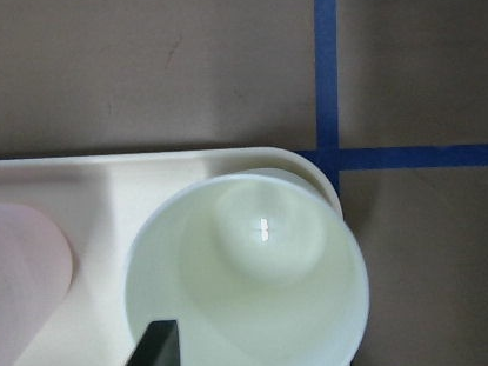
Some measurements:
The gap between the jaw tips and the cup @ (1,263) is about 13 centimeters.
